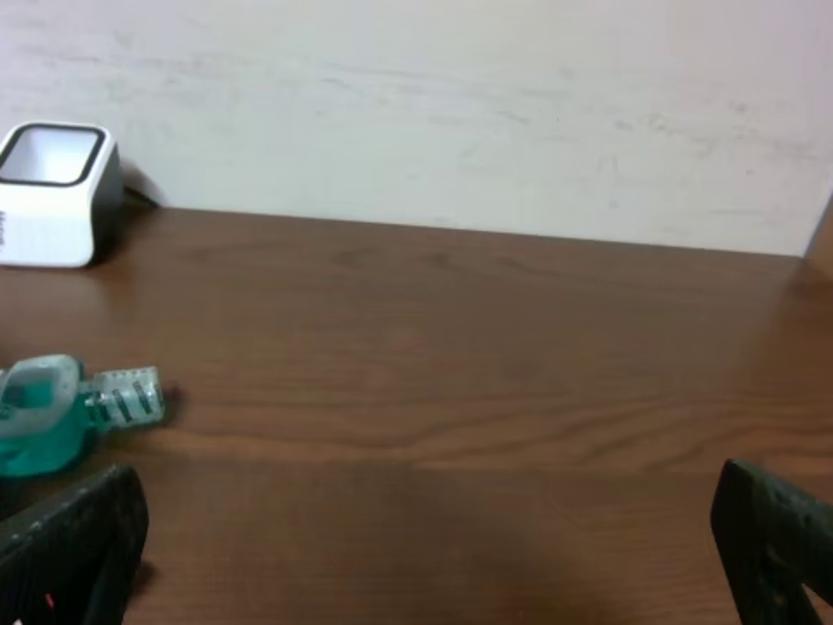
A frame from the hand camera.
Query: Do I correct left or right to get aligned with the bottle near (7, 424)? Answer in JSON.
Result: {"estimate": "left"}
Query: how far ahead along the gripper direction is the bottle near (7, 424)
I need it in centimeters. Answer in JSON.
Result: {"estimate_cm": 14.3}
